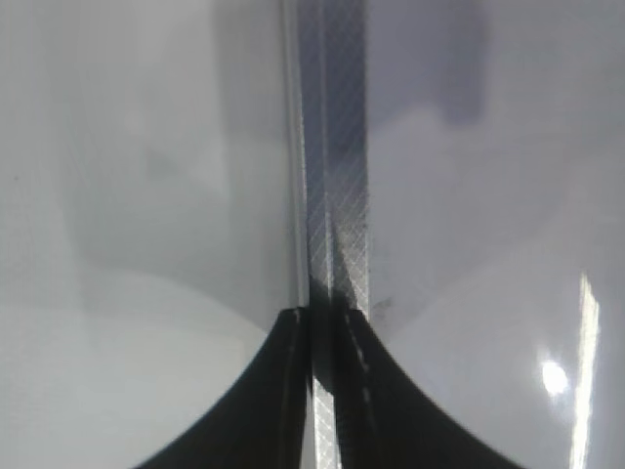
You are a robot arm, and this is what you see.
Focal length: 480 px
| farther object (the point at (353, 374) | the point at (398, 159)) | The point at (398, 159). |
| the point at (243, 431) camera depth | 70 millimeters. |
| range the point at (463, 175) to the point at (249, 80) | 65 millimeters. |
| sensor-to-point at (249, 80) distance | 121 millimeters. |
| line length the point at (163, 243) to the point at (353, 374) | 62 millimeters. |
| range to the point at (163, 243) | 124 millimeters. |
